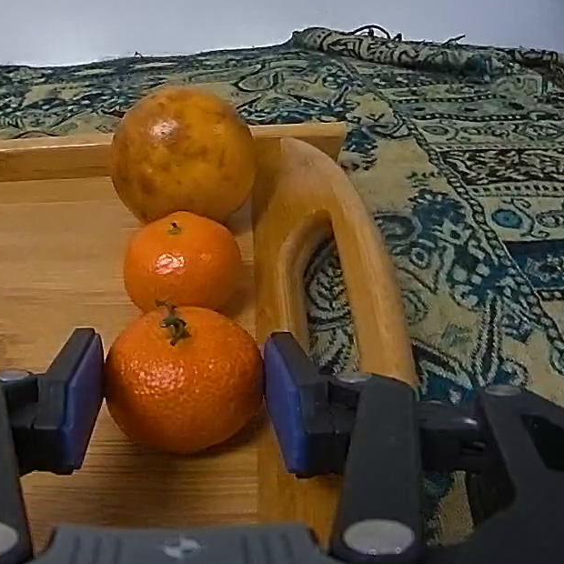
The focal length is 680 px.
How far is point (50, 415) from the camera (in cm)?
9.7
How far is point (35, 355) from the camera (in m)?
0.205
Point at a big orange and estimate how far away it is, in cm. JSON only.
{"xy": [184, 374], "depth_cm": 13.9}
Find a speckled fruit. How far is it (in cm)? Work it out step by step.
Pixel: (184, 153)
Edge pixels: (111, 153), (255, 155)
Span in pixels = √((255 − 111)² + (155 − 153)²) = 144 px
Real span ≈ 5.2 cm
Depth = focal length × real span / span in pixels = 680 × 5.2 / 144 = 24.6 cm
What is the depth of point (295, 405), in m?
0.104
